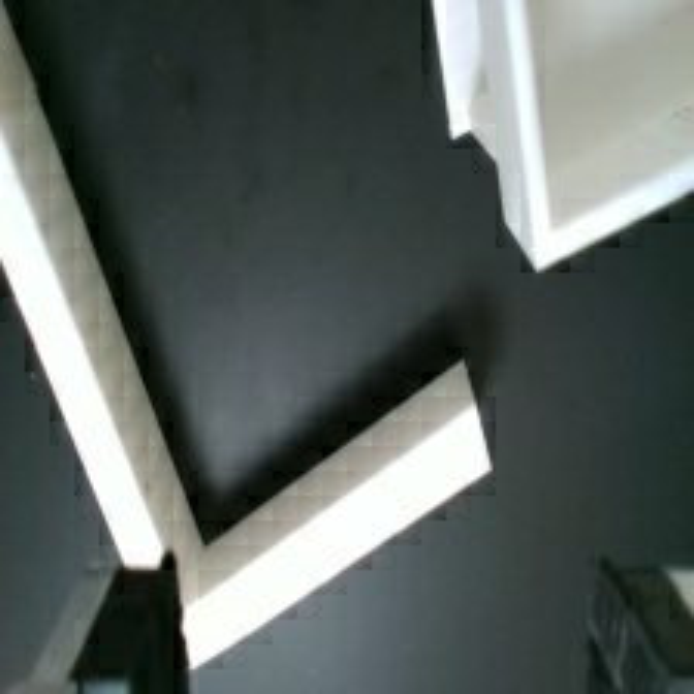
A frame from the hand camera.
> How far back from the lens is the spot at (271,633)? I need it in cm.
28.1 centimeters
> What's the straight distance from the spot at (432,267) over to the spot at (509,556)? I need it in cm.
10.3 centimeters
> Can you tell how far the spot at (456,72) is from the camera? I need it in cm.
21.7 centimeters
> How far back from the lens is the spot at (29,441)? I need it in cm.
26.0 centimeters
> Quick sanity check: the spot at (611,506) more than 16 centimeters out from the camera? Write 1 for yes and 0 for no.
1
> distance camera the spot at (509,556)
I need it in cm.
26.7 centimeters
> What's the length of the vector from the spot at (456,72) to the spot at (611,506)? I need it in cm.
15.3 centimeters
